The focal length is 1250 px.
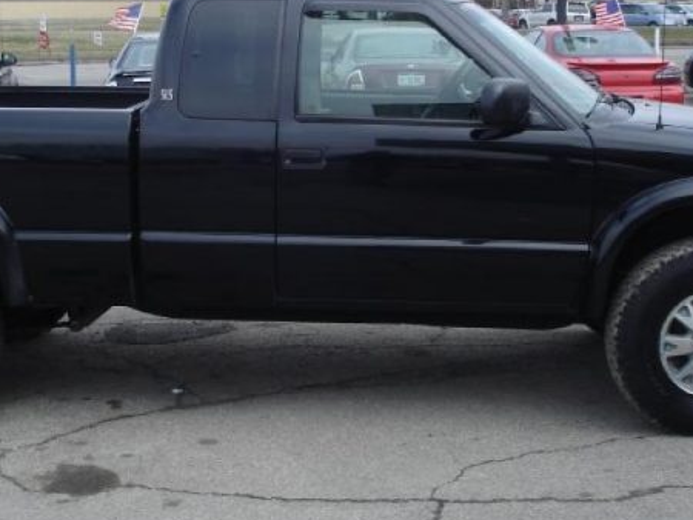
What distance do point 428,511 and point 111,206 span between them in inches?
74.6

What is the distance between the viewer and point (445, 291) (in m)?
5.47

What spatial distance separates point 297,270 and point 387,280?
15.3 inches

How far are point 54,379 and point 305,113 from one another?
2033 mm

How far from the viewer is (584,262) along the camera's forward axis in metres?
5.42

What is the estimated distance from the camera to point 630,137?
17.7 feet

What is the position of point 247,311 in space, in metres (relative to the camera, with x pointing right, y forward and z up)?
(-0.45, 5.63, -0.23)

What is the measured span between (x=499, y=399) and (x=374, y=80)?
5.51ft

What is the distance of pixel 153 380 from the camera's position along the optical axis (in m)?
6.32

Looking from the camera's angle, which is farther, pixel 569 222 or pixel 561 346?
pixel 561 346

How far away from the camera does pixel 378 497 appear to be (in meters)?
4.86

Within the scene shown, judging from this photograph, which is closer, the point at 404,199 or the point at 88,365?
the point at 404,199

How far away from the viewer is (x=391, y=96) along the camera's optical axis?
546 cm

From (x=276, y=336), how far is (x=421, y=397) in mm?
1332

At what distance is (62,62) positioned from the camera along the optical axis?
129ft

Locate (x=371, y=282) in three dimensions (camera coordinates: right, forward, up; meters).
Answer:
(0.11, 5.46, -0.10)

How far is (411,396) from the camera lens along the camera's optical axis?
6095mm

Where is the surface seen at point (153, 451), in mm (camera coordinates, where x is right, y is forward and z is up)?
(-821, 5338, -814)

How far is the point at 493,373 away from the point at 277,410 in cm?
124

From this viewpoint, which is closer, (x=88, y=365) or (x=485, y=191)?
(x=485, y=191)

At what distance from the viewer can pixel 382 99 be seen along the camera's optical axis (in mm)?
5458
